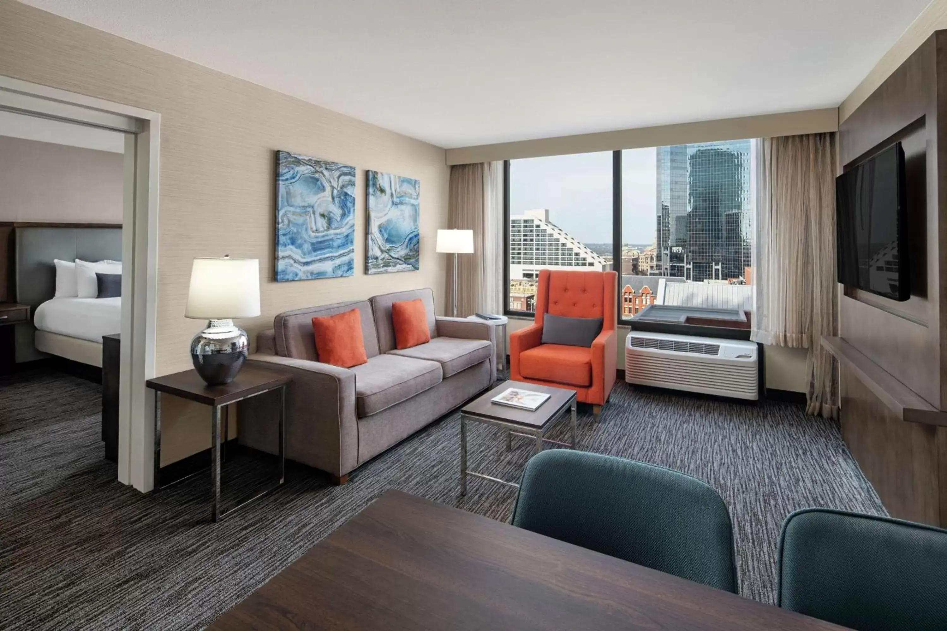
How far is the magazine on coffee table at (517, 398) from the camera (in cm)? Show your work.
Edge pixels: (491, 401), (550, 395)
Actual span ≈ 35.0 cm
Apparent span = √((550 − 491)² + (401 − 395)²) = 59 px
Focal length ≈ 490 px
Distance = focal length × actual span ÷ apparent span = 490 × 35.0 ÷ 59 = 290.7 cm
